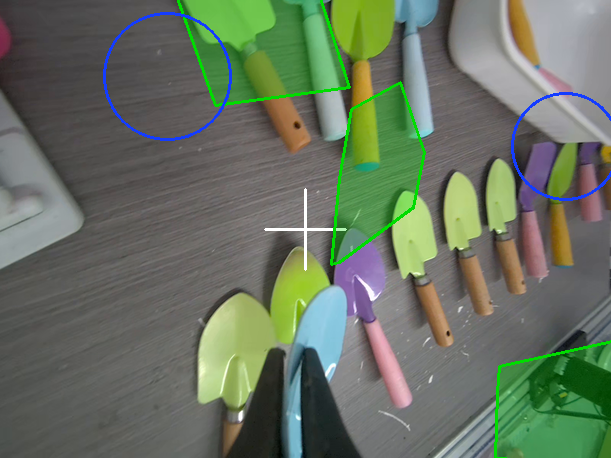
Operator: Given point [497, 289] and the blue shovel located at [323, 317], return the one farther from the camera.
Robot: Point [497, 289]
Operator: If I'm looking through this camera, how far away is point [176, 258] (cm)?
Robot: Approximately 21.1 cm
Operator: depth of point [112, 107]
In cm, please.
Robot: Approximately 17.7 cm
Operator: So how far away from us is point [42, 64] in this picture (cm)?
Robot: Approximately 15.6 cm
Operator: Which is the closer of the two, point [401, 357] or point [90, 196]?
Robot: Point [90, 196]
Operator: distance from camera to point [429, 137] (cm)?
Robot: Approximately 33.0 cm
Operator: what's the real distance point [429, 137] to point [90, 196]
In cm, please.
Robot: Approximately 35.9 cm
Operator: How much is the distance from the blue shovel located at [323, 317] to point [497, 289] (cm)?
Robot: Approximately 45.4 cm
